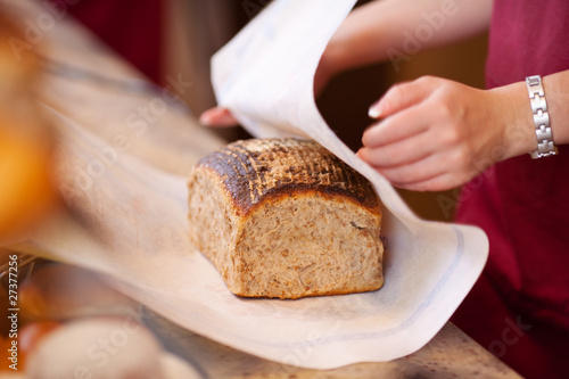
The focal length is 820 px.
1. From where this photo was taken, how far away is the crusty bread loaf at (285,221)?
The depth is 611 millimeters.
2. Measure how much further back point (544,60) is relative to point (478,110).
My estimate is 101 millimeters.
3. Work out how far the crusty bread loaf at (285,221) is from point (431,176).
The distance is about 123 millimeters.
